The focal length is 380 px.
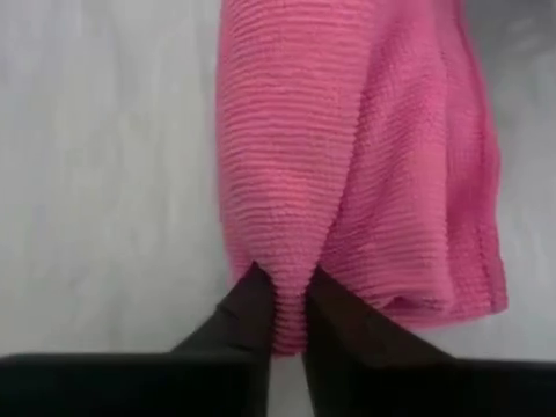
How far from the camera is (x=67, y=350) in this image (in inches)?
4.14

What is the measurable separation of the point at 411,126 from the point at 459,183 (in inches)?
0.98

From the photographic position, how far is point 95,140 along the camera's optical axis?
0.122m

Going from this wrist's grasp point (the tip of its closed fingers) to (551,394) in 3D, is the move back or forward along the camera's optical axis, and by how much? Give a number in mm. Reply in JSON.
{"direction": "back", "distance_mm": 72}

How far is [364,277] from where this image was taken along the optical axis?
0.343ft

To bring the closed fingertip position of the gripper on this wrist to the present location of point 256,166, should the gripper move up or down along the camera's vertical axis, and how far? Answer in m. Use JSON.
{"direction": "up", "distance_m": 0.029}

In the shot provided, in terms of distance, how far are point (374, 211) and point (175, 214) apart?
61mm

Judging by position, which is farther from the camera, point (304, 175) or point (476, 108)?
point (476, 108)

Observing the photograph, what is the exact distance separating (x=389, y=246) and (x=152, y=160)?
0.079m

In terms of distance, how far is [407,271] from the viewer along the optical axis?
0.103 meters

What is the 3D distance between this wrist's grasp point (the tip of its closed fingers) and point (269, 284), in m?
0.022

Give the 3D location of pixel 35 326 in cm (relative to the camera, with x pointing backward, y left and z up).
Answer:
(-10.6, 7.2, -3.5)

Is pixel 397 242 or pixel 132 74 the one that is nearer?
pixel 397 242

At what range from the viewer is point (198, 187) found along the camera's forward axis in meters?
0.121

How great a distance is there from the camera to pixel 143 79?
12.9 centimetres

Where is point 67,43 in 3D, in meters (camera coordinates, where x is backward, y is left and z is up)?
(-0.130, 0.076, 0.060)

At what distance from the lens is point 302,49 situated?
9.8cm

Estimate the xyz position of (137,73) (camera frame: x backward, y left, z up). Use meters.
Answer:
(-0.130, 0.050, 0.048)

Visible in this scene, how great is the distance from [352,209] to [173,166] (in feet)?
0.194

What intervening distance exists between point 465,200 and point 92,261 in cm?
11.7

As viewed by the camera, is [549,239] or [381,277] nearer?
[381,277]

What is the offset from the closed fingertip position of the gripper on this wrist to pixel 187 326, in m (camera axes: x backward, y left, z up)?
(0.000, 0.030, -0.016)

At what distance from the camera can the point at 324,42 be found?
99 mm

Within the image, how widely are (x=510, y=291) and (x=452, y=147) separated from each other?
0.048 m

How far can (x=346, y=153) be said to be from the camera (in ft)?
0.331
